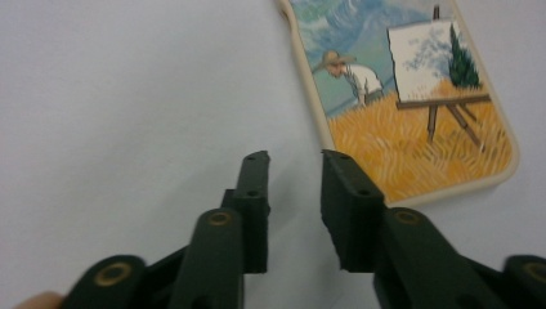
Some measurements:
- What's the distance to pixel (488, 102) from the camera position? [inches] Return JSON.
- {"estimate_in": 4.8}
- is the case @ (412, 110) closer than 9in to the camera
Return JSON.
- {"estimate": true}
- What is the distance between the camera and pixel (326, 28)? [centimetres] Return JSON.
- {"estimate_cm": 13.1}
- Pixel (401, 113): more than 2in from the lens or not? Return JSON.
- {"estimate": true}
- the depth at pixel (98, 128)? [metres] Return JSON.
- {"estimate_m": 0.133}
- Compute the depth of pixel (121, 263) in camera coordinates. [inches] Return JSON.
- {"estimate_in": 2.4}
